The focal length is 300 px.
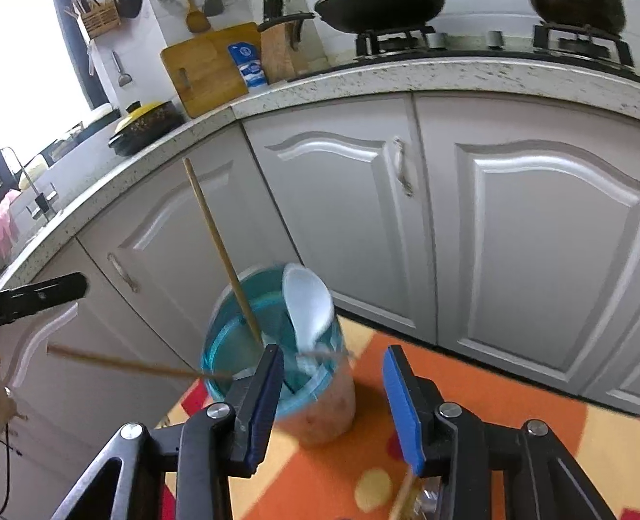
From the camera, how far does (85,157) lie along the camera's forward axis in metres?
0.78

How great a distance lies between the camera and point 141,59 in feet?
2.50

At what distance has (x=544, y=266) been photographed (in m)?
0.40

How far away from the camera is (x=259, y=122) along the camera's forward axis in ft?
2.05

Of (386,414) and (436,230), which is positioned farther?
(436,230)

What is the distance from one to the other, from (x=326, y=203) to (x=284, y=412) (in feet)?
1.82

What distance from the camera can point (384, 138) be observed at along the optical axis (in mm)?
465

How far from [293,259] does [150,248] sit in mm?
453

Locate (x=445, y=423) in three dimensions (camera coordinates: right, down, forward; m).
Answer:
(0.034, 0.044, 0.067)

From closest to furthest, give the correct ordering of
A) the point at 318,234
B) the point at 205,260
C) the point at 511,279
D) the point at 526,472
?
the point at 526,472
the point at 511,279
the point at 205,260
the point at 318,234

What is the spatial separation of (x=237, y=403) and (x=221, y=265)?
27.50 inches

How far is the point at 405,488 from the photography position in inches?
7.70

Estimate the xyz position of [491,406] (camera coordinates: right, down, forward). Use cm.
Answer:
(16.3, 13.7, 22.6)

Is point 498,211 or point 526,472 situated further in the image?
point 498,211

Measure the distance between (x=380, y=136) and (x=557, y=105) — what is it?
29.2 centimetres

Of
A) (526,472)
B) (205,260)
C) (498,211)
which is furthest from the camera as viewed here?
(205,260)

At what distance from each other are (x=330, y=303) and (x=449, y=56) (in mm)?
404

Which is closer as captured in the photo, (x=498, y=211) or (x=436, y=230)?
(x=498, y=211)

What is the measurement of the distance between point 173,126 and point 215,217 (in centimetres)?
42.0

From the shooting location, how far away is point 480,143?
0.36 meters

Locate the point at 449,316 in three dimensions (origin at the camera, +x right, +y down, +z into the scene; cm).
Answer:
(30.7, 13.1, 65.8)

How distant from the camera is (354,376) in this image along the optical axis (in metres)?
0.30

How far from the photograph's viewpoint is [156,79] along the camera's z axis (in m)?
0.78
